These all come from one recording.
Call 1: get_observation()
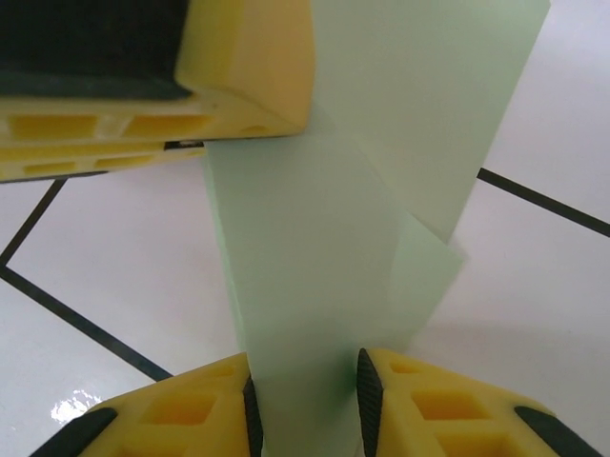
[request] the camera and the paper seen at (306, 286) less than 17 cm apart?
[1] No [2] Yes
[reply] 2
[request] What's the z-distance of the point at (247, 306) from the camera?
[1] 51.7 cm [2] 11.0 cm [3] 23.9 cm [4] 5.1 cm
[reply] 2
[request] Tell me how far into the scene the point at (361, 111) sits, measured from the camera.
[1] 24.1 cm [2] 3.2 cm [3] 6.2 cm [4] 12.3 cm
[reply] 4
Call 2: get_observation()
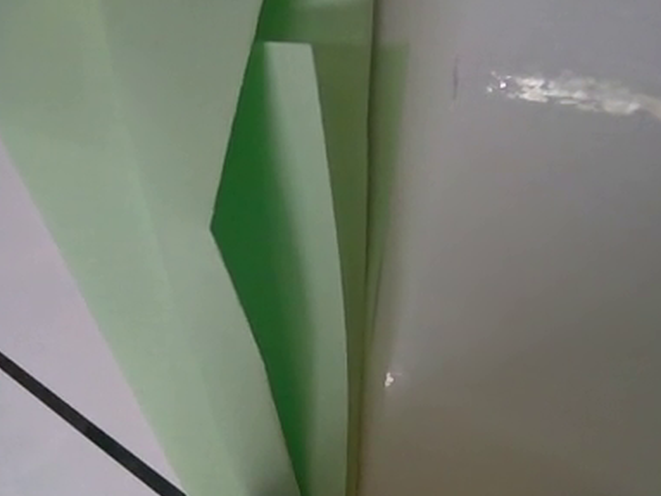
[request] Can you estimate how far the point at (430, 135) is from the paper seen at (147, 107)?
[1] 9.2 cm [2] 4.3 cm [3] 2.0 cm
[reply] 2
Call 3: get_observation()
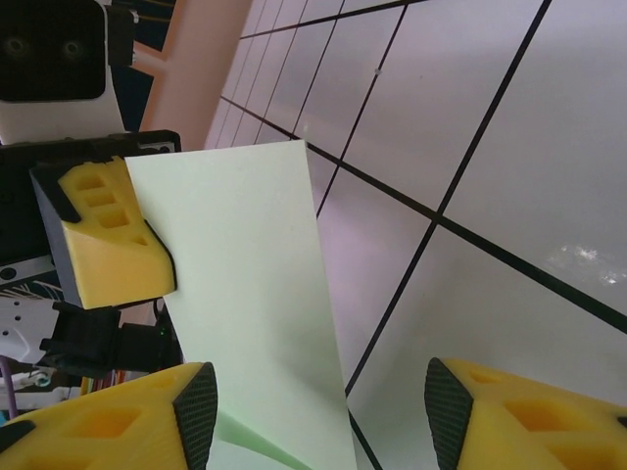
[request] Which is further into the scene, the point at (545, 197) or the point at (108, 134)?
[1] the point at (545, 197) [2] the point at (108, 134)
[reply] 2
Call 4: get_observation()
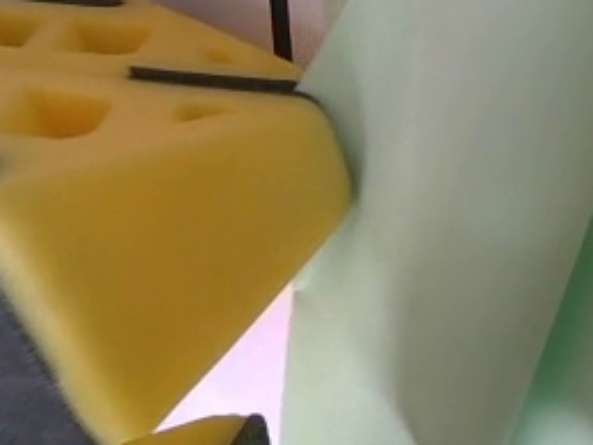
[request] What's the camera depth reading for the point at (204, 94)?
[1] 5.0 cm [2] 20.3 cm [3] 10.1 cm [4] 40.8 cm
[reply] 3
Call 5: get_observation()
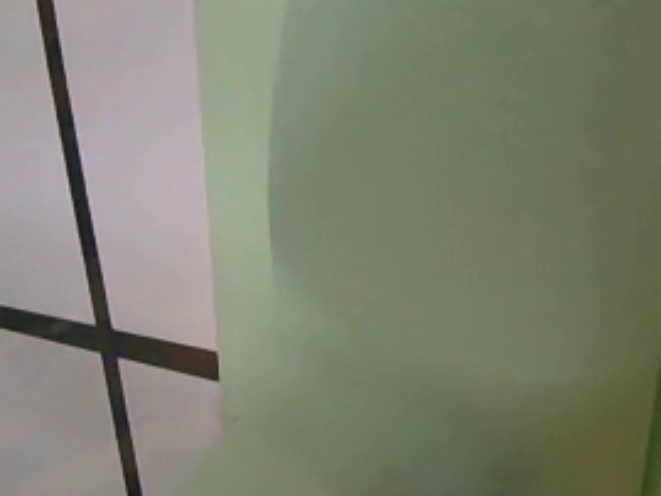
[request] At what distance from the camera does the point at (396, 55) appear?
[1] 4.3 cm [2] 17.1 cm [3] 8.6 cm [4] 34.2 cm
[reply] 3
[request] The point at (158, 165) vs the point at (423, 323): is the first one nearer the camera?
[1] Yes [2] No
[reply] 2
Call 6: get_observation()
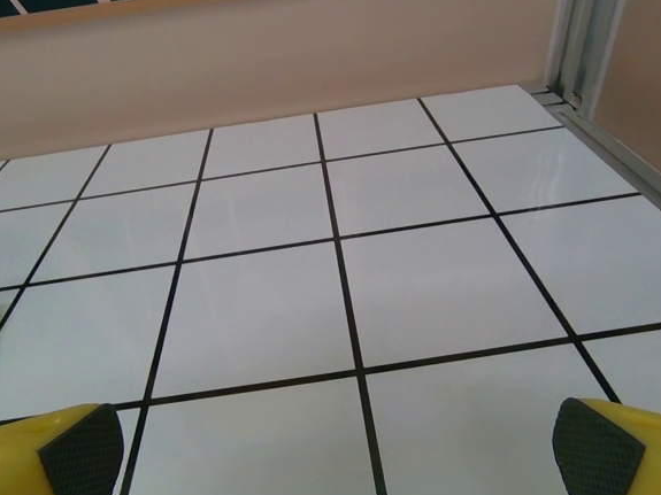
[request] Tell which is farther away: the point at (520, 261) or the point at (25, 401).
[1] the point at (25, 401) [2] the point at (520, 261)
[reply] 2
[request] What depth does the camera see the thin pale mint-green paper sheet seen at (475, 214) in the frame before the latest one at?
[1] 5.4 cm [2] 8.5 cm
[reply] 2
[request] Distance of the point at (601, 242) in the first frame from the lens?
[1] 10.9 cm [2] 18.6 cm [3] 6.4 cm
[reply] 1
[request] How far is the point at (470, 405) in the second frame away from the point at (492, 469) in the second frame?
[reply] 0.7 cm.
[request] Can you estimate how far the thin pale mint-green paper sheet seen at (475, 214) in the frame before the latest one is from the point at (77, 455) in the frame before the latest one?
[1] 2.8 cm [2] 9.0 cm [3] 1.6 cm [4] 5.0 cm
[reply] 2
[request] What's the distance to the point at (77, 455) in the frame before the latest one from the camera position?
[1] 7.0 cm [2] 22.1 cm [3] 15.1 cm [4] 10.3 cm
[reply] 3
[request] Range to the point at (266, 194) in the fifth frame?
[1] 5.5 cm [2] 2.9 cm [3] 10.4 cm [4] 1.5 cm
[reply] 3
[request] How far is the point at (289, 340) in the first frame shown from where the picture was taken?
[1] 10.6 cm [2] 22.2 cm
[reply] 1
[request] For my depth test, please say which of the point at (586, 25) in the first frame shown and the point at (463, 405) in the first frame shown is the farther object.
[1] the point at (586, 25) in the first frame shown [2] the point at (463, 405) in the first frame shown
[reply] 1
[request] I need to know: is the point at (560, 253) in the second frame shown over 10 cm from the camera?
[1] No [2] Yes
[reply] 1
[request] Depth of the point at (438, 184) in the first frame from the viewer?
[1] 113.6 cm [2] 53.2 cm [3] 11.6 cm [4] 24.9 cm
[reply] 3
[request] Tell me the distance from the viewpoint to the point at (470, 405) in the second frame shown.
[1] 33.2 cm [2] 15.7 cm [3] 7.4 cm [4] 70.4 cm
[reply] 3
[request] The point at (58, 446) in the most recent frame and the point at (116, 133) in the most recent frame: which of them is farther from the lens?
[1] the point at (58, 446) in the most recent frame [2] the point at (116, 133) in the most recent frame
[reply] 2
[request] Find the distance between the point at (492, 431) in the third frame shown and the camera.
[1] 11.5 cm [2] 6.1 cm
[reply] 2
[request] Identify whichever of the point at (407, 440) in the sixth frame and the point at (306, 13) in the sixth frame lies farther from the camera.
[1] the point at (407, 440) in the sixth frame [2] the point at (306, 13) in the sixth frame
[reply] 2
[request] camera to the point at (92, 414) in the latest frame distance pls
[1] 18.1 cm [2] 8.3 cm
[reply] 2
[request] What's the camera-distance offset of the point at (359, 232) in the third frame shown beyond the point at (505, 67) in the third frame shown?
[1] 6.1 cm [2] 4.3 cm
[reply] 1
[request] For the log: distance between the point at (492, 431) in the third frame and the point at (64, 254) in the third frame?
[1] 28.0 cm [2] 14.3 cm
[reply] 2
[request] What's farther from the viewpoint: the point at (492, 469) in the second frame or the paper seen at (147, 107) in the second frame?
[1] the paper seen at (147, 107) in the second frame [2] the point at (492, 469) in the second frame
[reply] 1
